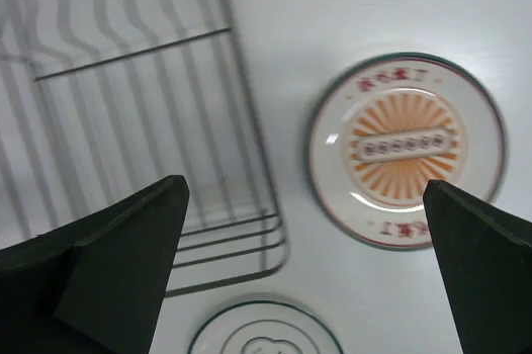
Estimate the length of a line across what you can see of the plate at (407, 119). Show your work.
Real size: about 20.4 cm
Opposite edges: (322, 205), (483, 88)
Size in the image = sqrt((483 - 322)^2 + (205 - 88)^2) = 199 px
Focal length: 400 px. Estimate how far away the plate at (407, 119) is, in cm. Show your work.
Distance = focal length * real size / size in the image = 400 * 20.4 / 199 = 41.0 cm
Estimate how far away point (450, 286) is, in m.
0.123
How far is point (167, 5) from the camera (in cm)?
40.5
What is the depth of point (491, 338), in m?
0.095
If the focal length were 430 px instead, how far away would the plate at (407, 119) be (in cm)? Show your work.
Distance = focal length * real size / size in the image = 430 * 20.4 / 199 = 44.1 cm
